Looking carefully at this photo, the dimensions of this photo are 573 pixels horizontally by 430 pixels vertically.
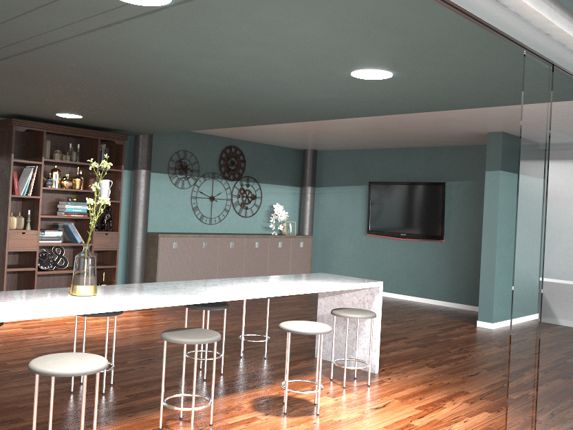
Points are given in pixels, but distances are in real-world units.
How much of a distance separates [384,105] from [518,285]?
8.04ft

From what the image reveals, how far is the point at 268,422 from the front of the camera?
347 centimetres

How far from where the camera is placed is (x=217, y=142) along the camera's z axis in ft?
28.9

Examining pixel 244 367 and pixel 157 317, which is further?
pixel 157 317

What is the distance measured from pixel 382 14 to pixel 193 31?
938mm

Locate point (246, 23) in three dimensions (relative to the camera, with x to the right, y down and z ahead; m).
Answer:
(-0.18, -0.86, 2.73)

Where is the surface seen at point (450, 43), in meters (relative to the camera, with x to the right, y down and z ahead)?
(0.77, -0.81, 2.87)

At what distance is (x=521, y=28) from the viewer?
225cm

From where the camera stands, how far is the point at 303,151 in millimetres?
10058

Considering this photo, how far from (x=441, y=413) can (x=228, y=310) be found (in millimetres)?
3726

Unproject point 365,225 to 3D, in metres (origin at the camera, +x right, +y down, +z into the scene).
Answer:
(1.22, 0.16, 9.42)

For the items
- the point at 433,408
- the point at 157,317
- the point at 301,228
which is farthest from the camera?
the point at 301,228

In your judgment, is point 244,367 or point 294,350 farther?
point 294,350

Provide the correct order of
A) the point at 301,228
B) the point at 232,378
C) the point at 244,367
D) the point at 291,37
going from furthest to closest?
the point at 301,228
the point at 244,367
the point at 232,378
the point at 291,37

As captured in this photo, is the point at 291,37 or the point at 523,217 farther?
the point at 291,37

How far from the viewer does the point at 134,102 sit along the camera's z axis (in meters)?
5.07

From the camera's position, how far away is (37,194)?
6476 millimetres

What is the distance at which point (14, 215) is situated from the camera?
6.68m

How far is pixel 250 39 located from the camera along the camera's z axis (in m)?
2.99

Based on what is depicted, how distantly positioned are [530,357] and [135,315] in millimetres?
4800

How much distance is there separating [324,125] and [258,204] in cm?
263

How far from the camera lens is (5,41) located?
3.30m

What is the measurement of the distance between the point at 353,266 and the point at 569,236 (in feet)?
22.4
